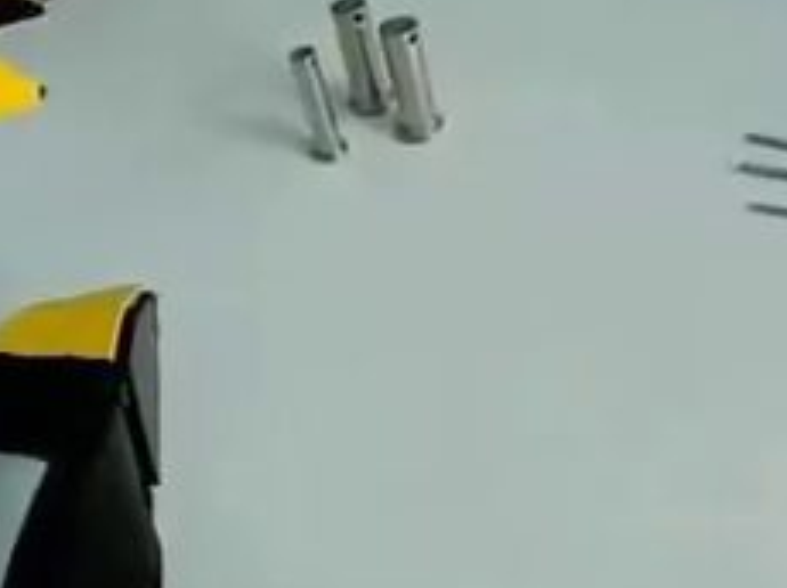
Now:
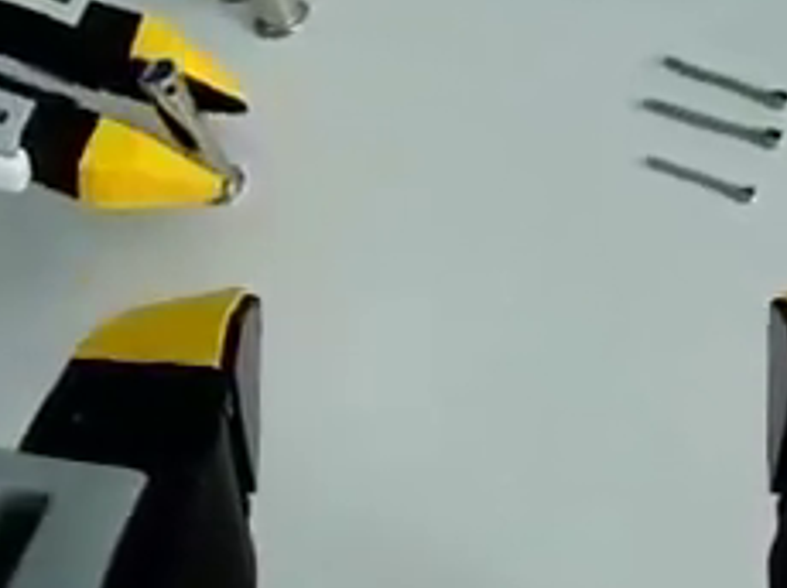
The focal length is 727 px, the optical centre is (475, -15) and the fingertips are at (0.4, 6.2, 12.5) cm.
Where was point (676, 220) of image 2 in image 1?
[779, 244]
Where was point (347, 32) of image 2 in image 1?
[482, 133]
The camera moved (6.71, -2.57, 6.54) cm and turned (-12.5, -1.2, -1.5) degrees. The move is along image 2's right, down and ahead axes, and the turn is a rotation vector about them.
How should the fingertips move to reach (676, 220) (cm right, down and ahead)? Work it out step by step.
Same point in image 1: (779, 244)
Lens distortion: too large to triangulate
Depth by eye: about 22.3 cm
Right of the camera: about 6.6 cm
Down from the camera: about 7.7 cm
Offset = (right, down, depth) - fingertips = (6.6, 7.7, 22.3) - (0.4, 6.2, 12.5) = (6.2, 1.5, 9.8) cm
Between the fingers? no
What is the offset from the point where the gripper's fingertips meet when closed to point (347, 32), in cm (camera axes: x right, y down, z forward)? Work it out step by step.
Same point in image 1: (482, 133)
Lens distortion: small
Corrected for the turn = (482, 133) rotated by (12.5, 1.2, 1.5) degrees = (495, -27)
Shift in x = 495 - 347 = 148 px
Pixels from centre = 495 - 475 = 20 px
Depth = (focal length * move right - pixels from centre * move ahead) / shift = (727 * 6.71 - 20 * 6.54) / 148 = (4878.17 - 130.8) / 148 = 4747.37 / 148 = 32.1 cm
Right of the camera = (x - centre x) * depth / focal length = (347 - 475) * 32.1 / 727 = -5.7 cm
Down from the camera = (y - centre y) * depth / focal length = (32 - (-15)) * 32.1 / 727 = 2.1 cm
Offset = (right, down, depth) - fingertips = (-5.7, 2.1, 32.1) - (0.4, 6.2, 12.5) = (-6.1, -4.1, 19.6) cm
Between the fingers? no
